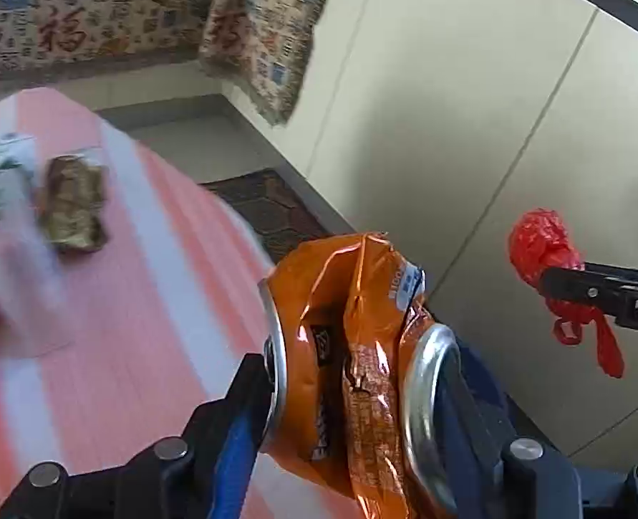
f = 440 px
Can you see whether the crushed orange can at (354, 383) or the red bag at (544, 246) is farther from the camera?
Answer:
the red bag
Which of the point at (601, 90) and the white cabinets at (498, 74) is at the greater distance from the camera?
Answer:
the white cabinets at (498, 74)
Range to the round table at (124, 397)?
Answer:
~8.5 inches
Work out how far the point at (373, 492) is from the camera's viewpoint.
Answer:
~3.9 inches
What's the depth to the point at (386, 310)?
Answer:
~4.5 inches
